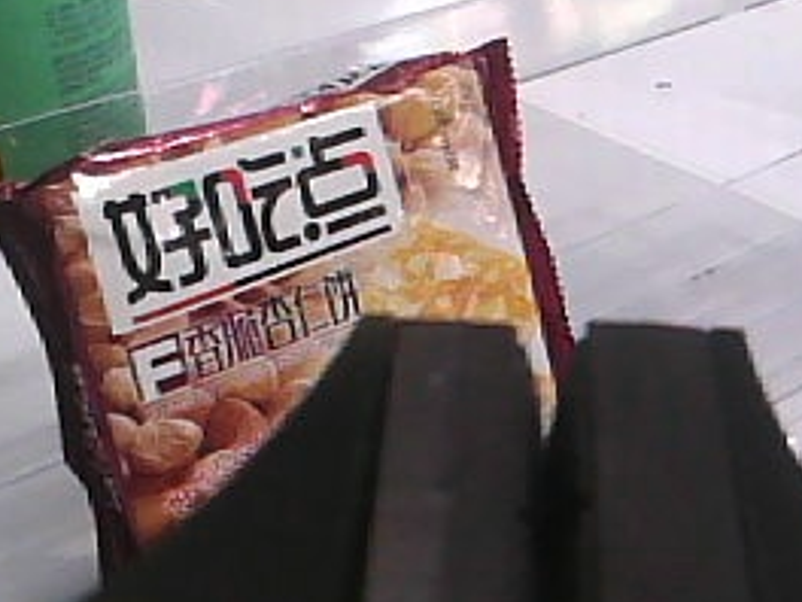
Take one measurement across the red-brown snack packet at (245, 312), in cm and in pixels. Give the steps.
Actual size: about 13.4 cm
Endpoints: (52, 376), (534, 217)
Size in the image = sqrt((534 - 52)^2 + (376 - 217)^2) = 508 px
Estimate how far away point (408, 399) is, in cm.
10.2
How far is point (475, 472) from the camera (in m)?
0.094
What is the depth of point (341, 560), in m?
0.082
